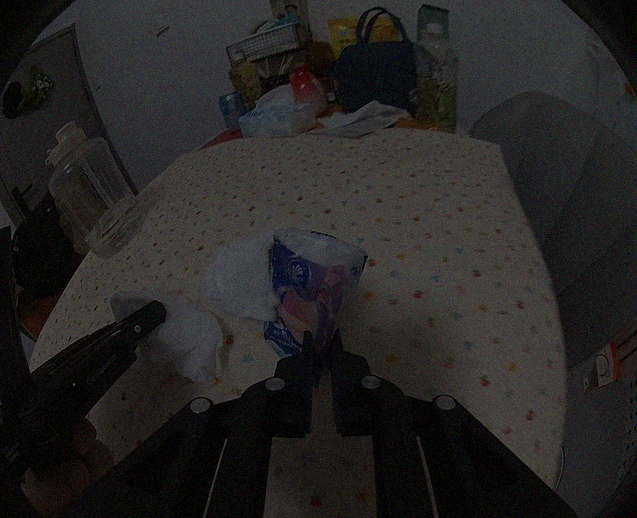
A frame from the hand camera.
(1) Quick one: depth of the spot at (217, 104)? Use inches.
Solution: About 30.8 in from the camera.
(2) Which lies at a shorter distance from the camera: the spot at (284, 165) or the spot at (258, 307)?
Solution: The closer one is the spot at (258, 307).
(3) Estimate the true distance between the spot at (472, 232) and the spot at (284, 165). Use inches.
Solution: 10.5 in
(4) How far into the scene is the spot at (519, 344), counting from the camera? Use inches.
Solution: About 4.9 in from the camera.
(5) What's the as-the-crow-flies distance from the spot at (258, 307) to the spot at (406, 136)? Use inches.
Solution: It's about 14.6 in.
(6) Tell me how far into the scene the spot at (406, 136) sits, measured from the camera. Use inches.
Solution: 13.6 in from the camera.
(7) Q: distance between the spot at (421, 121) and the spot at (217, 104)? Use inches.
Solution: The distance is about 33.1 in.
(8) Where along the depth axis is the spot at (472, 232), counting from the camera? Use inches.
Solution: Depth: 7.8 in.
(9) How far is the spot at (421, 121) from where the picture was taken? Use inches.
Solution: Close to 15.3 in.
